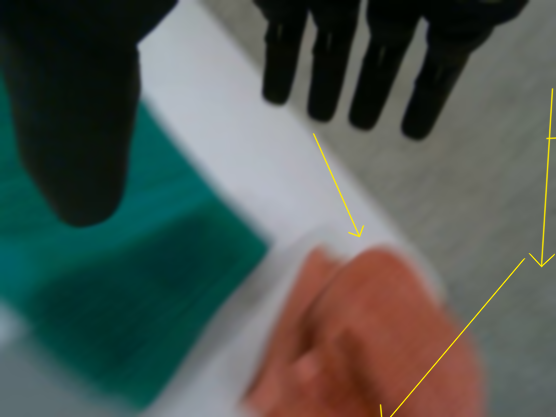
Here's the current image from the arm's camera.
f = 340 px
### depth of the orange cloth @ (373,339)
I'd say 23.3 centimetres.

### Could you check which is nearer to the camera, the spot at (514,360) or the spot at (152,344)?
The spot at (152,344) is in front.

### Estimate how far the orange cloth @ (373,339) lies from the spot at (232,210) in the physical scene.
16.6 centimetres

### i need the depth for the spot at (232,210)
32.6 centimetres, roughly.

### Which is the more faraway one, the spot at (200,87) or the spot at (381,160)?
Probably the spot at (381,160).

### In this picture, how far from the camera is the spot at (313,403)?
21.7 centimetres from the camera.

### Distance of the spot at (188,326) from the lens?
22.4 centimetres from the camera.

